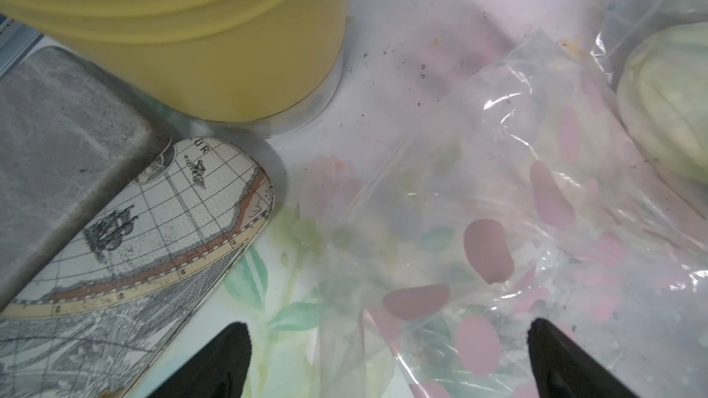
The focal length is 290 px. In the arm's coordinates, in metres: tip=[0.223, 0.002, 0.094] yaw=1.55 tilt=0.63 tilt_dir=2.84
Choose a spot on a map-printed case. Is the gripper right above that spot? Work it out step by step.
Map-printed case: at (133, 264)
Where the gripper would land: (360, 267)
Offset right in the picture ≈ -0.106 m
Offset up in the picture ≈ 0.013 m
Picture right, in the arm's axes = (cos(yaw), sin(yaw)) = (cos(1.55), sin(1.55)) = (0.021, 1.000)
Picture up, in the arm's axes = (-sin(yaw), cos(yaw)) = (-1.000, 0.021)
Move = offset right * picture right + offset up * picture up = -0.106 * (0.021, 1.000) + 0.013 * (-1.000, 0.021) = (-0.015, -0.106) m
Goal = tip + move = (0.223, 0.002) + (-0.015, -0.106) = (0.208, -0.104) m
Distance to move = sqrt((-0.015)^2 + (-0.106)^2) = 0.107 m
Lined up (within 0.02 m)? 0.107 >= 0.02, so no
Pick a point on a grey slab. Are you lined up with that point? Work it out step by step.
Grey slab: at (53, 153)
Where the gripper would land: (360, 267)
Offset right in the picture ≈ -0.144 m
Offset up in the picture ≈ 0.060 m
Picture right, in the arm's axes = (cos(yaw), sin(yaw)) = (cos(1.55), sin(1.55)) = (0.021, 1.000)
Picture up, in the arm's axes = (-sin(yaw), cos(yaw)) = (-1.000, 0.021)
Move = offset right * picture right + offset up * picture up = -0.144 * (0.021, 1.000) + 0.060 * (-1.000, 0.021) = (-0.063, -0.143) m
Goal = tip + move = (0.223, 0.002) + (-0.063, -0.143) = (0.160, -0.141) m
Distance to move = sqrt((-0.063)^2 + (-0.143)^2) = 0.156 m
Lined up (within 0.02 m)? 0.156 >= 0.02, so no
